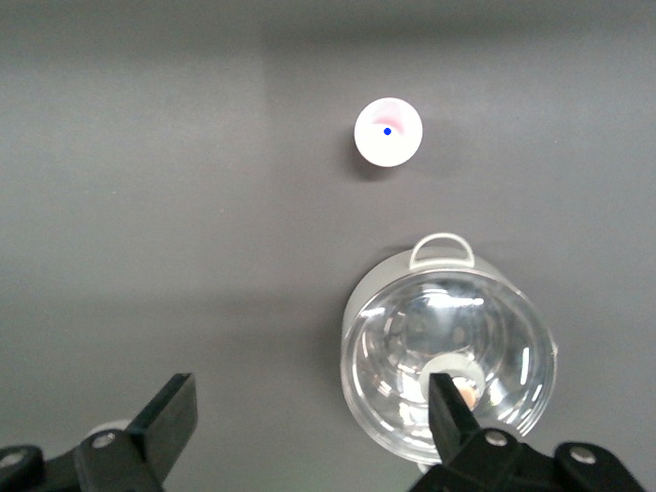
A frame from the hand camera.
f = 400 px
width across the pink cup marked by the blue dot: 3.3 inches
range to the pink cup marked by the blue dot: 20.6 inches
